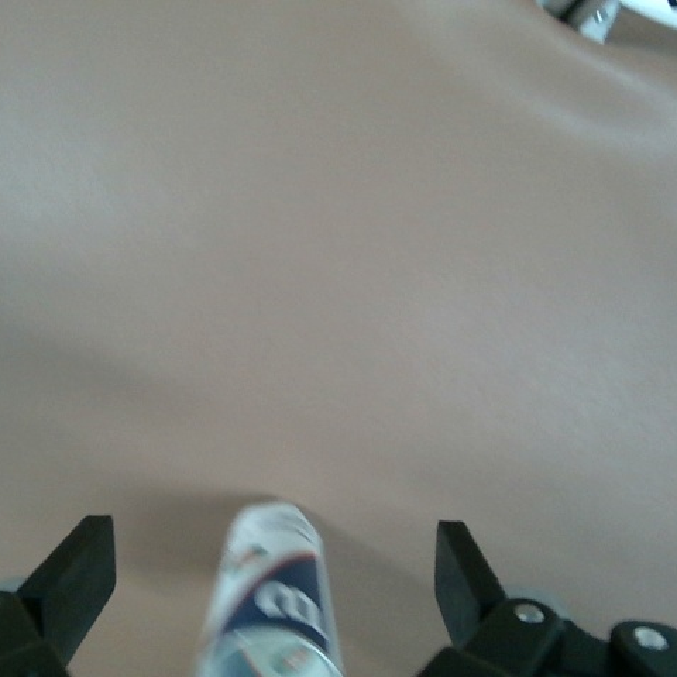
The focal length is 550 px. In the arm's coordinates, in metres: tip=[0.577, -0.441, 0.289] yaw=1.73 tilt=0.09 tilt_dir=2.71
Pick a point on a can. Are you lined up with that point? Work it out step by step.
Can: pixel (270, 626)
Where the gripper would land: (280, 416)
Gap right in the picture ≈ -0.007 m
Gap up in the picture ≈ -0.093 m
Picture right, in the arm's axes = (cos(yaw), sin(yaw)) = (cos(1.73), sin(1.73)) = (-0.159, 0.987)
Picture up, in the arm's axes = (-sin(yaw), cos(yaw)) = (-0.987, -0.159)
Move = gap right · picture right + gap up · picture up = -0.007 · (-0.159, 0.987) + (-0.093) · (-0.987, -0.159) = (0.093, 0.008) m
Target = tip + move = (0.577, -0.441) + (0.093, 0.008) = (0.670, -0.433) m
Distance to move = √(0.093² + 0.008²) = 0.093 m
Lined up (within 0.02 m)? 0.093 ≥ 0.02, so no
